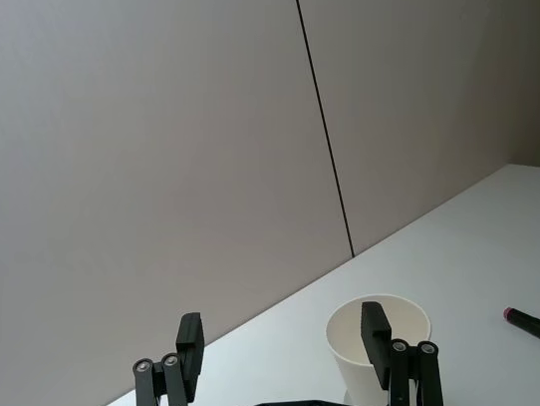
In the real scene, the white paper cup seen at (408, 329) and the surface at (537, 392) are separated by 5.6 inches, point to point.
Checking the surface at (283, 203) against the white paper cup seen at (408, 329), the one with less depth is the white paper cup seen at (408, 329).
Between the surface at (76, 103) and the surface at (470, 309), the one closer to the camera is the surface at (76, 103).
